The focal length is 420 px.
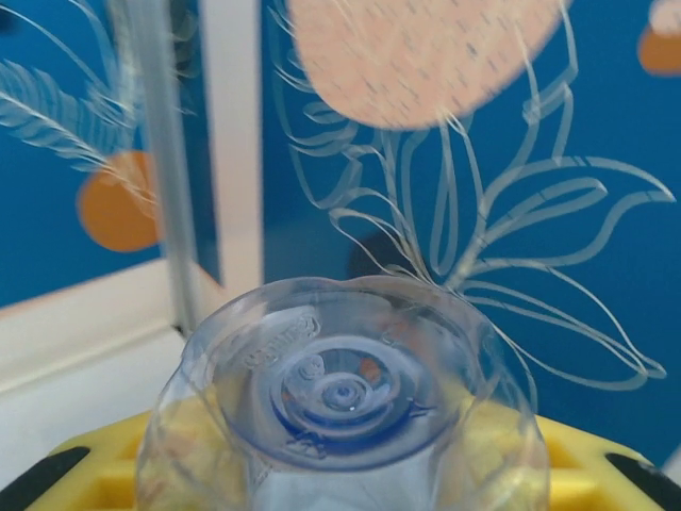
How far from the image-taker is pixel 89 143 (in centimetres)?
55.8

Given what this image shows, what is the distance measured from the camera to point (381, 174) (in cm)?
33.1

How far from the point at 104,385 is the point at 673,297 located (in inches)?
27.27

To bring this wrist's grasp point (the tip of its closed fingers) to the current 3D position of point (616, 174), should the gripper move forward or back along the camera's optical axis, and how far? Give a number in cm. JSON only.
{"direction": "forward", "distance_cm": 11.8}

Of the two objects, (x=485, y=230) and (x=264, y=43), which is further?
(x=264, y=43)

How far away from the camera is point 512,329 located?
0.925ft

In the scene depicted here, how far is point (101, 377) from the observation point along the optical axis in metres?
0.641

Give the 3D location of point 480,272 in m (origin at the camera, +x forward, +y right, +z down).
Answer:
(0.288, 0.098, 0.011)

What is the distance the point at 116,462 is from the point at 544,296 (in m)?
0.254

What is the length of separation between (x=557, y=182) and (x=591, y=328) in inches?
3.46

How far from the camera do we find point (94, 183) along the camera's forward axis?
1.916 ft

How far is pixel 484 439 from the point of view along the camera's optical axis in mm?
67

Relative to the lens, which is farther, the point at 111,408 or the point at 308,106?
the point at 111,408

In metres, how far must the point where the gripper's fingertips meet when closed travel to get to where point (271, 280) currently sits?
0.431

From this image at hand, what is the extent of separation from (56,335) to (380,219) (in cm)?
57.6

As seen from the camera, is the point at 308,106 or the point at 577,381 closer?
the point at 577,381

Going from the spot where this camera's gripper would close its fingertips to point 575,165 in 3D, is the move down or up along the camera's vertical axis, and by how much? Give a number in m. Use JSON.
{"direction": "up", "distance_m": 0.082}

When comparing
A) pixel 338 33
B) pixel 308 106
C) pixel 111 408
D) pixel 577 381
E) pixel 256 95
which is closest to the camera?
pixel 577 381

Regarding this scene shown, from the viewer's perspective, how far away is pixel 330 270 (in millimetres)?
418

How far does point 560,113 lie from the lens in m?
0.223

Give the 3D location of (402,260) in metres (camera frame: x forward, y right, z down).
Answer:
(0.339, 0.052, 0.004)

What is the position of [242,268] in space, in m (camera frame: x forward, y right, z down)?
(0.571, -0.131, 0.018)

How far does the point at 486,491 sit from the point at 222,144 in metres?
0.511

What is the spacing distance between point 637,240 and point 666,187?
29 millimetres

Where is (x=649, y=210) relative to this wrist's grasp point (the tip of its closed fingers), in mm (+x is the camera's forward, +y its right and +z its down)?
(112, 153, -56)

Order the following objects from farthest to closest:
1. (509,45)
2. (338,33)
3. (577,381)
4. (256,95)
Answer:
1. (256,95)
2. (338,33)
3. (577,381)
4. (509,45)

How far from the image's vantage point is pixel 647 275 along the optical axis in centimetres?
21.4
